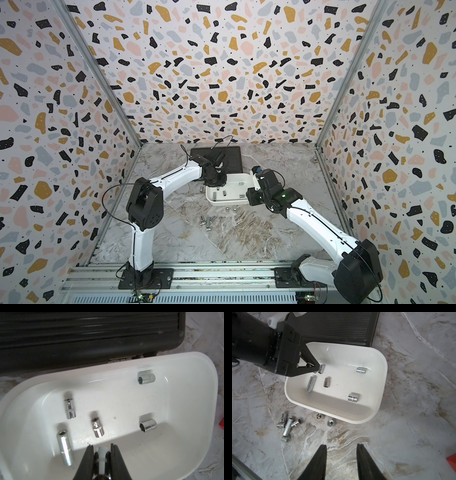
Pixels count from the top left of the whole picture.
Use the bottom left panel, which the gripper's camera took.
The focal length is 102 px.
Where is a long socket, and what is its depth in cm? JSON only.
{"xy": [64, 449], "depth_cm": 14.5}
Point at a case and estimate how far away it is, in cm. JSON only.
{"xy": [68, 330], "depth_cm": 8.0}
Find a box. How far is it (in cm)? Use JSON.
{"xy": [194, 408], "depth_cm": 15.2}
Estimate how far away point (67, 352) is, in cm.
8.3
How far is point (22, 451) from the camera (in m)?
0.104
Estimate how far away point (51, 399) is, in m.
0.138
